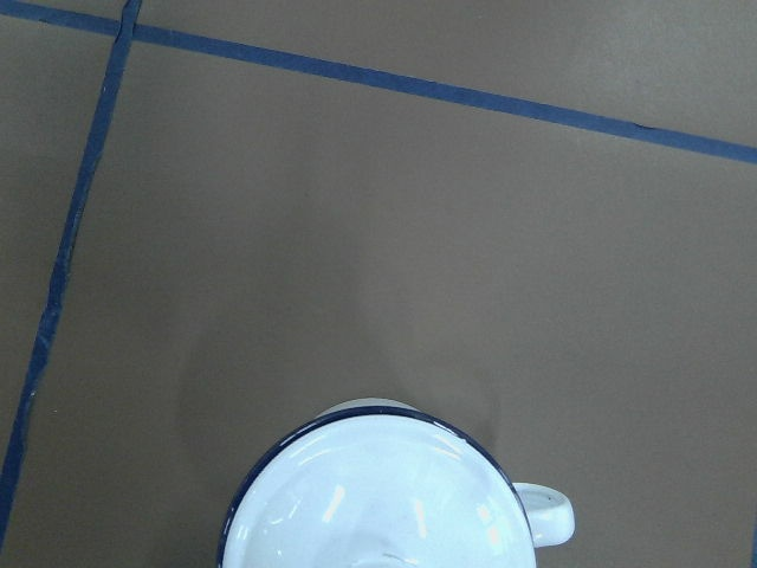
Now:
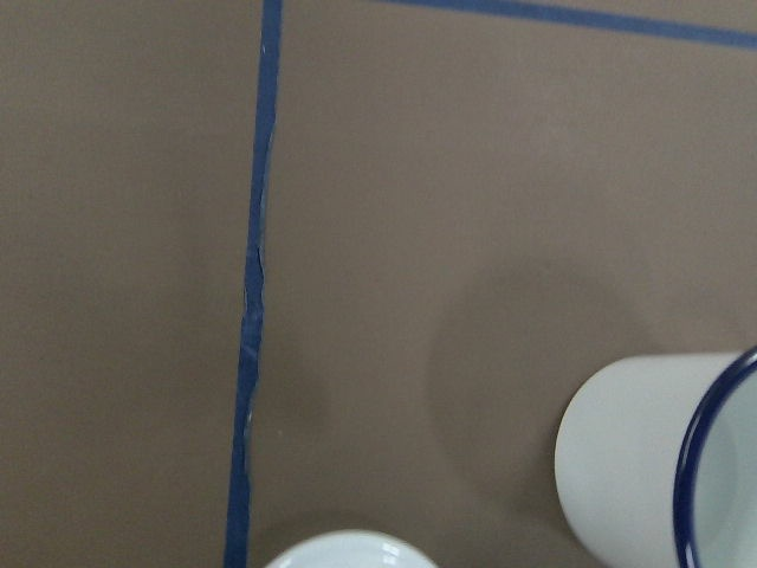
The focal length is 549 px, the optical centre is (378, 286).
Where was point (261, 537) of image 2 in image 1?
[25, 491]
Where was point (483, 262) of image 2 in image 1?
[257, 294]
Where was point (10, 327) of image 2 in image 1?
out of view
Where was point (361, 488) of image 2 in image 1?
[113, 467]
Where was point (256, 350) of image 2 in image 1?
[48, 341]
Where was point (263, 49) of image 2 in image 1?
[103, 88]
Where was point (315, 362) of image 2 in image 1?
[95, 358]
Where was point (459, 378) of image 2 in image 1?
[215, 391]
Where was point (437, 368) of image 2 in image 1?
[197, 379]
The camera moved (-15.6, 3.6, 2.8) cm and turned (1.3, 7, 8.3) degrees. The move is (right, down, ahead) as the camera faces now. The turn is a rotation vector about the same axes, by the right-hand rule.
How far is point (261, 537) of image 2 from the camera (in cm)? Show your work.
Same point in image 1: (25, 491)
Lens distortion: small
Without the rotation = (25, 491) rotated by (-1.3, -7, -8.3) degrees = (-43, 584)
Shift in x = -43 − 261 = -304 px
Pixels from centre = -43 − 378 = -421 px
Depth = (focal length × move right − pixels from centre × move ahead) / shift = (549 × (-15.6) − (-421) × 2.8) / (-304) = (-8564.4 − (-1178.8)) / (-304) = -7385.6 / (-304) = 24.3 cm
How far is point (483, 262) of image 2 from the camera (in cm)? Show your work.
Same point in image 1: (257, 294)
Lens distortion: small
Without the rotation = (257, 294) rotated by (-1.3, -7, -8.3) degrees = (188, 330)
Shift in x = 188 − 483 = -295 px
Pixels from centre = 188 − 378 = -190 px
Depth = (focal length × move right − pixels from centre × move ahead) / shift = (549 × (-15.6) − (-190) × 2.8) / (-295) = (-8564.4 − (-532)) / (-295) = -8032.4 / (-295) = 27.2 cm
